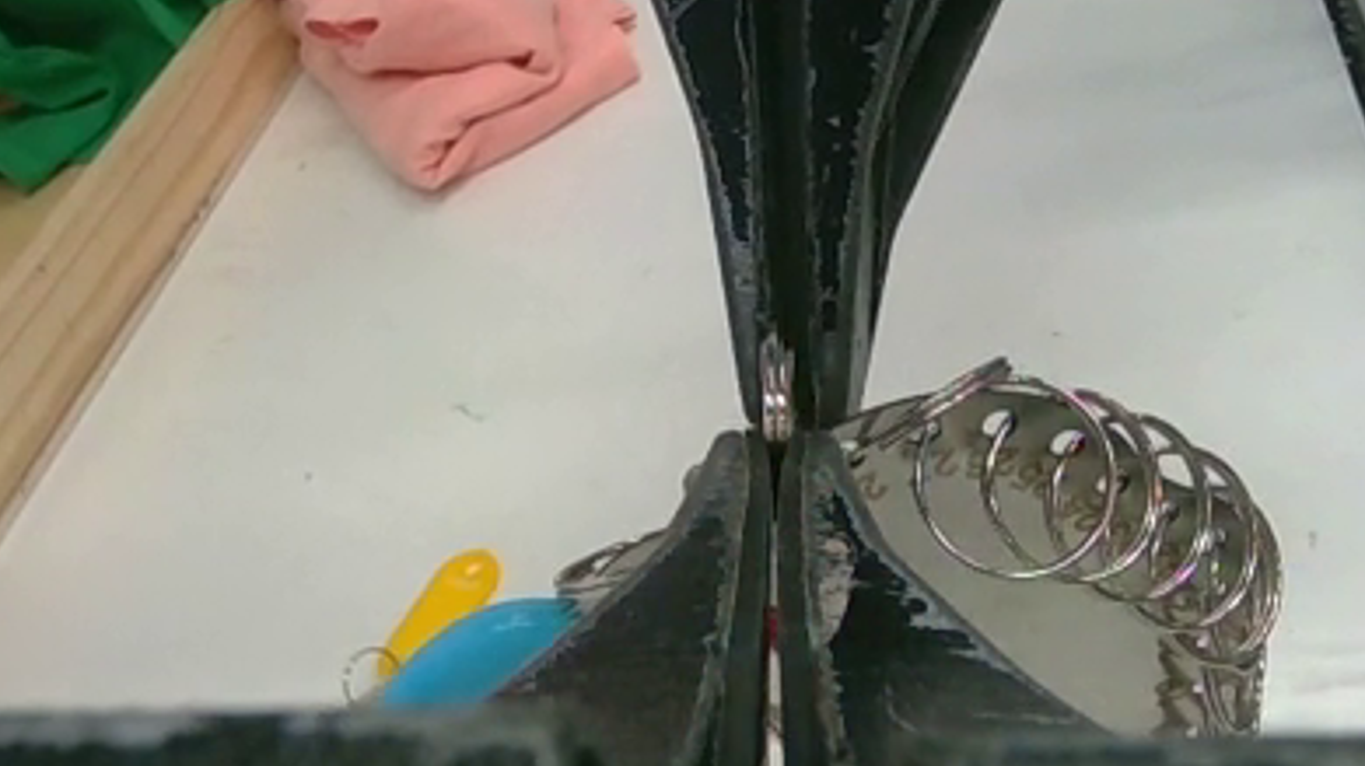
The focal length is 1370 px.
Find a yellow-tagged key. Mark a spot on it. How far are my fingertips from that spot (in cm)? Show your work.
Where the fingertips would meet: at (776, 457), depth ≈ 14.9 cm
Yellow-tagged key: at (470, 578), depth ≈ 40.2 cm
Ahead = object depth − fingertip depth = 40.2 − 14.9 = 25.3 cm
Right of the fingertips ≈ -9.4 cm
Down from the fingertips ≈ 6.9 cm
Total distance = √(ahead² + right² + down²) = √(25.3² + (-9.4)² + 6.9²) = 27.9 cm
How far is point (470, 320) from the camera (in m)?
0.51
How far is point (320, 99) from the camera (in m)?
0.68
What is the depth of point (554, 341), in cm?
48.1
